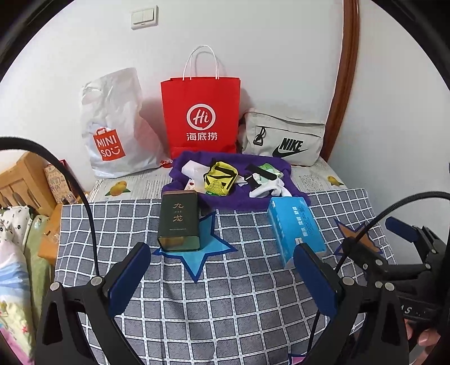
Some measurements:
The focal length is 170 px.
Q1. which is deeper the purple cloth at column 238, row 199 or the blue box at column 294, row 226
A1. the purple cloth

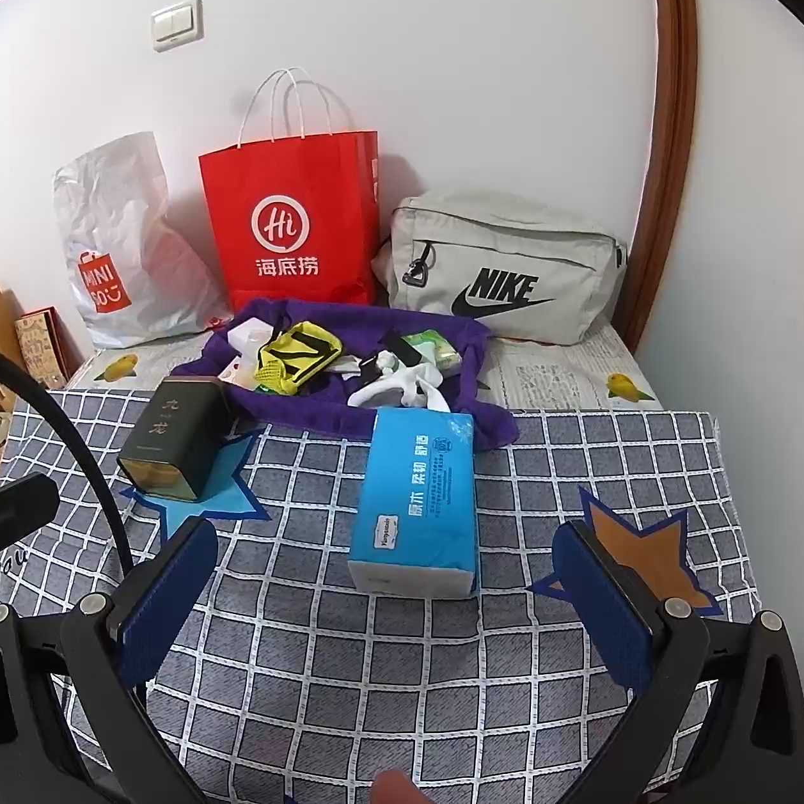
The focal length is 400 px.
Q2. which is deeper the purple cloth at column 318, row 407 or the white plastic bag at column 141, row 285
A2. the white plastic bag

